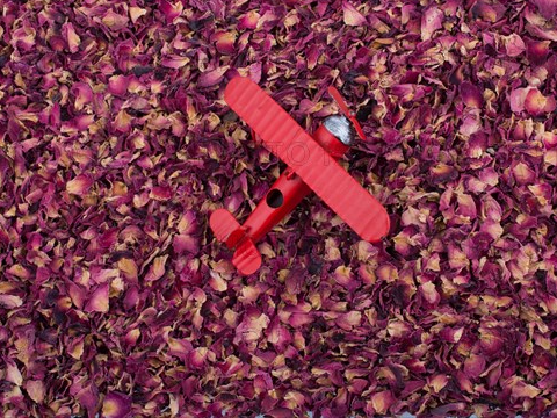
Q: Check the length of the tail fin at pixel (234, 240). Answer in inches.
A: About 1.5 inches.
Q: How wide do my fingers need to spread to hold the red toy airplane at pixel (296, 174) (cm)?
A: About 10.4 centimetres.
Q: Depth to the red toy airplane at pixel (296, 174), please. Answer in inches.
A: About 24.6 inches.
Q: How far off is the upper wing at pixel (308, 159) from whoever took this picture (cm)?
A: About 61.0 centimetres.
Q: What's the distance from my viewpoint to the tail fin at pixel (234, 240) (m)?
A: About 0.633 metres.
